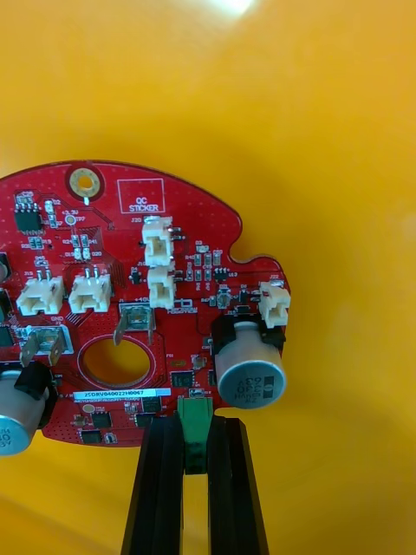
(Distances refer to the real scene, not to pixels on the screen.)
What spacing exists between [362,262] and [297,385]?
1.78 inches

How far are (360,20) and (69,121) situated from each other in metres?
0.066

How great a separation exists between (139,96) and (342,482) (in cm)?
14.7

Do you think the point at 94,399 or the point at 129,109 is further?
the point at 94,399

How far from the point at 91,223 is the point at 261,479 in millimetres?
116

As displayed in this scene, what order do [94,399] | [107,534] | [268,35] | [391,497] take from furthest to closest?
1. [107,534]
2. [391,497]
3. [94,399]
4. [268,35]

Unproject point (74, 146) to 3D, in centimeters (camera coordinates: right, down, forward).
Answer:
(-3.1, -3.0, 8.3)

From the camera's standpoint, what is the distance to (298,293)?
0.095 metres

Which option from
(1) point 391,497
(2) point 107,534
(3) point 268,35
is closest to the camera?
(3) point 268,35

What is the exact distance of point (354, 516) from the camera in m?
0.136

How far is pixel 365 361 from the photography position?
4.04 inches

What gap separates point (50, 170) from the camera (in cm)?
7.3

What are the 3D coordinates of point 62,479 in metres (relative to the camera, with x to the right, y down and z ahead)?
(-0.057, 0.088, 0.140)

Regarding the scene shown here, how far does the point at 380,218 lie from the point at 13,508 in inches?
7.39

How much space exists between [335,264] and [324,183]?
2.2cm

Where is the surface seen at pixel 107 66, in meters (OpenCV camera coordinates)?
(-0.021, -0.045, 0.075)

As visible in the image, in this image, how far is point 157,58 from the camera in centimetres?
7.3

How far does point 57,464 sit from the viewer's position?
13.7cm

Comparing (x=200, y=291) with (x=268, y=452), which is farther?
(x=268, y=452)

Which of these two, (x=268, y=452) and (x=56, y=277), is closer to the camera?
(x=56, y=277)

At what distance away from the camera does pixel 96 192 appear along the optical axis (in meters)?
0.076

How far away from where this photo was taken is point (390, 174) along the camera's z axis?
79 millimetres

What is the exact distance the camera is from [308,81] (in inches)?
2.86
